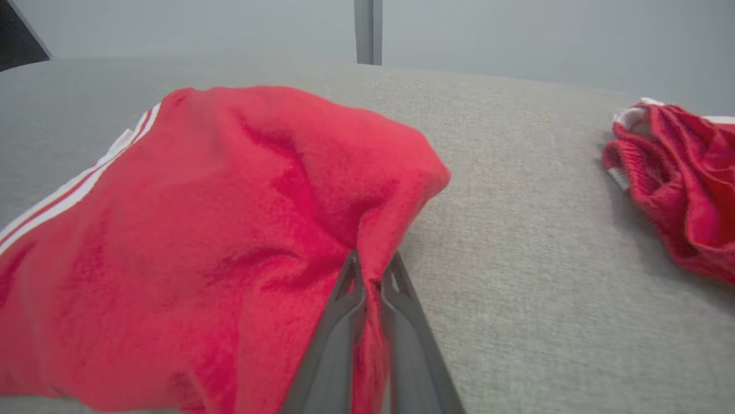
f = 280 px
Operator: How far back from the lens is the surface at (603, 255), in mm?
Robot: 144 mm.
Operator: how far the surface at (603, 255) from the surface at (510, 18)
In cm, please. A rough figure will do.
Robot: 52 cm.
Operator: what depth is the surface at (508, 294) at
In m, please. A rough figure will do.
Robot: 0.13 m.
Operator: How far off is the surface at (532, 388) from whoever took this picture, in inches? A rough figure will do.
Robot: 4 in.
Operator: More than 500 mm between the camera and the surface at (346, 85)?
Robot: No.
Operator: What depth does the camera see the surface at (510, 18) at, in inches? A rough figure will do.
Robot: 19 in.
